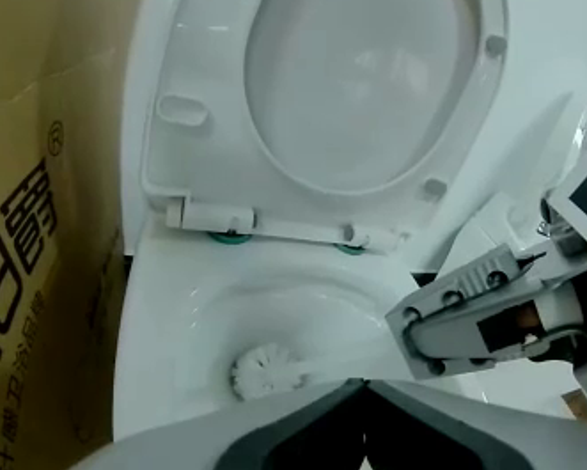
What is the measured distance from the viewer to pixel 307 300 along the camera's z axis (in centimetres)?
37.2

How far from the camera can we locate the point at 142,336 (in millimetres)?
199

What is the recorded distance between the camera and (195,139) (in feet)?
0.756

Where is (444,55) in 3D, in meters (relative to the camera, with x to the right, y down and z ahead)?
(0.157, -0.207, 0.239)

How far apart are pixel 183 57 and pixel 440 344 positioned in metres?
0.275

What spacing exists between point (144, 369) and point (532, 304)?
0.250 meters

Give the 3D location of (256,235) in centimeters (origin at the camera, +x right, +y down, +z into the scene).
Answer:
(-4.3, 0.0, 31.2)

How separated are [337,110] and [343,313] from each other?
0.896ft

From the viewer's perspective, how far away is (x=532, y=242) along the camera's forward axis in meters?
0.560

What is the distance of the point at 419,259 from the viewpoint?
33.88 inches

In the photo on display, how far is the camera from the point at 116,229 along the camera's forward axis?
50.3 cm

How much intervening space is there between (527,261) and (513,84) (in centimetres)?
68.6

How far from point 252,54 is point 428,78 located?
0.620 feet

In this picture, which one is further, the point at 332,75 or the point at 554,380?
the point at 554,380

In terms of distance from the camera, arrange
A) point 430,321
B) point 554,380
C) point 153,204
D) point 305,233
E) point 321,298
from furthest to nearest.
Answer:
point 554,380, point 321,298, point 305,233, point 153,204, point 430,321

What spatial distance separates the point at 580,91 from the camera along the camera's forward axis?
44.8 centimetres

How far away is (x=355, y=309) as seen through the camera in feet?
1.238

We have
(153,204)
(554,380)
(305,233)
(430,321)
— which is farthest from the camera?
(554,380)

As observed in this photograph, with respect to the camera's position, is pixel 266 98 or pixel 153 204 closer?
pixel 266 98

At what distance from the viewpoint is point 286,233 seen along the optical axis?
32.6 centimetres

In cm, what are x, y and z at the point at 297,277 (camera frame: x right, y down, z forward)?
(0.4, 5.5, 34.4)

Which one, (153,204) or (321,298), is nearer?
(153,204)

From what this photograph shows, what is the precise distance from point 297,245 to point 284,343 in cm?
15.6
